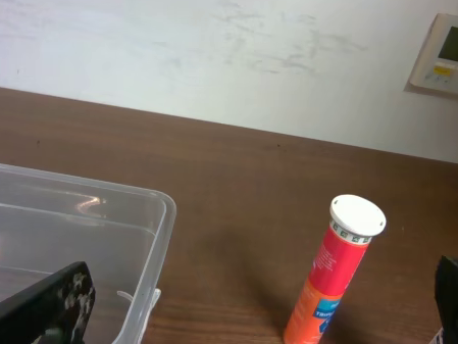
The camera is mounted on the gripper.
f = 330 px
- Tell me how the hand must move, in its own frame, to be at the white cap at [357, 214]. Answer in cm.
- right 6.3 centimetres / down 4.1 centimetres / forward 9.4 centimetres
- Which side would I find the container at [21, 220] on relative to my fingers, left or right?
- left
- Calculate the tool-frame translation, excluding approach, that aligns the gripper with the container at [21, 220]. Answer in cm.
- left 17.8 centimetres / down 7.7 centimetres
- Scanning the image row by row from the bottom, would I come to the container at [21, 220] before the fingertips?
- no
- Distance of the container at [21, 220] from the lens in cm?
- 25.3 centimetres
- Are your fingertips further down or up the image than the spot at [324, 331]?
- up
